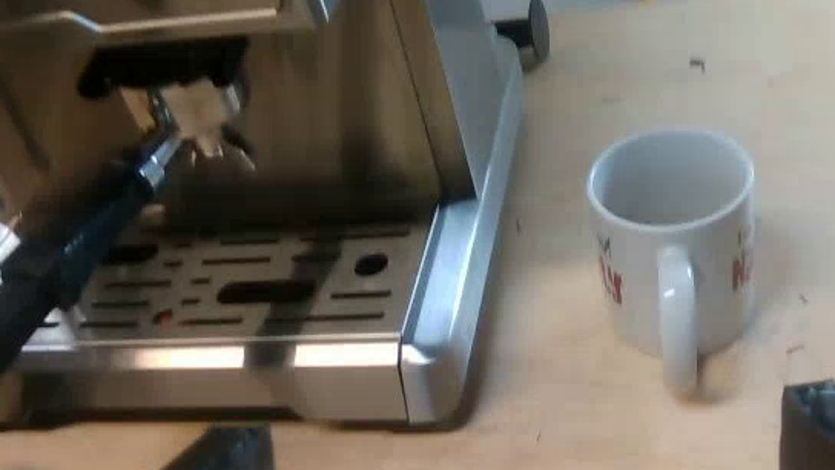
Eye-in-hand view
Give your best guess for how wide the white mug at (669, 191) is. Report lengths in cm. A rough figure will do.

8 cm.

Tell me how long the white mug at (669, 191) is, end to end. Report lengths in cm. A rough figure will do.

14 cm.

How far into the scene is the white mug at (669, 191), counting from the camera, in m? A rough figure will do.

0.51 m.

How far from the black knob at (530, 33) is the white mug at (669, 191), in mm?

258 mm.

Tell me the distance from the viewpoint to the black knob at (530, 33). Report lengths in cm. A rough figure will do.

72 cm.

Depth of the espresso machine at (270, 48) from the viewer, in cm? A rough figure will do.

49 cm.

